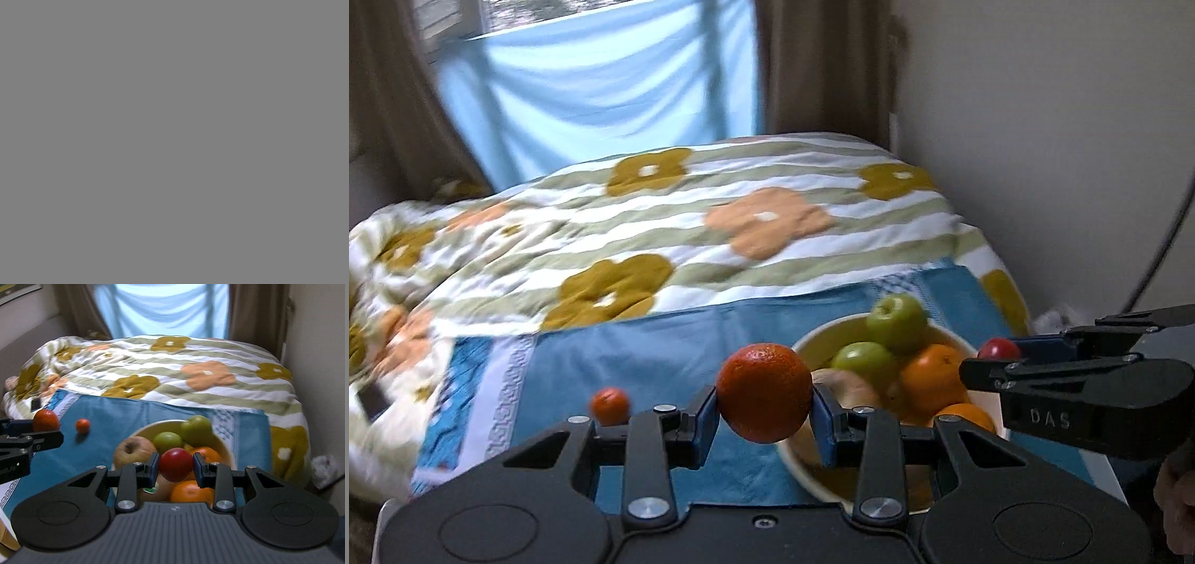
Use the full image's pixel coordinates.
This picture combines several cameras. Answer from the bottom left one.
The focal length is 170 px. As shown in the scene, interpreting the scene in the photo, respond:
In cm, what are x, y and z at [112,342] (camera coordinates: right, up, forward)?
(-49.7, 66.6, 120.9)

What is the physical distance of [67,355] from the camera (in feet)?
3.527

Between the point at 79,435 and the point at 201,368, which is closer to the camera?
the point at 79,435

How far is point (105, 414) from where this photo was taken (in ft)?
1.310

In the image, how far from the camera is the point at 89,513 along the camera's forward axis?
4.9 centimetres

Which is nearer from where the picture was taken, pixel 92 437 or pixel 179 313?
pixel 92 437

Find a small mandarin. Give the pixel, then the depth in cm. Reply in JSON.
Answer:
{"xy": [82, 425], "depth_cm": 34.4}

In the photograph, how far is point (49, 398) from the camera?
81.1 cm

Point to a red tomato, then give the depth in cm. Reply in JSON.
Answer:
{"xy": [176, 467], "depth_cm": 12.1}

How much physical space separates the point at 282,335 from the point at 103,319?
1692mm

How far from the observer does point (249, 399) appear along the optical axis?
0.670 metres

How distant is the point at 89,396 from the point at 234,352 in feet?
2.944

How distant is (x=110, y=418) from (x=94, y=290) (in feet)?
5.466

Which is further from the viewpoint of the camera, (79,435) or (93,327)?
(93,327)

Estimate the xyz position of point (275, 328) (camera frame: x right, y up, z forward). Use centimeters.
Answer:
(82.8, 75.9, 99.6)

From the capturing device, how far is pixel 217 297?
110.6cm

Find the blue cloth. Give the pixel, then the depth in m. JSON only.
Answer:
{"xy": [118, 418], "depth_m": 0.386}

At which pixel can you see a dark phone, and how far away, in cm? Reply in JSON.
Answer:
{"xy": [35, 405], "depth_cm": 77.0}

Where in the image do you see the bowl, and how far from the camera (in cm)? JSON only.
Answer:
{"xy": [224, 451], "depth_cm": 27.1}

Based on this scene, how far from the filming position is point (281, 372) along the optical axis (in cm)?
77.2

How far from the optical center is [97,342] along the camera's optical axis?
4.144 feet

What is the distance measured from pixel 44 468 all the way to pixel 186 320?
152.6 centimetres

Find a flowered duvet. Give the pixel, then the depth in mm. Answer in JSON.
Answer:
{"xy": [173, 368], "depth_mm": 865}
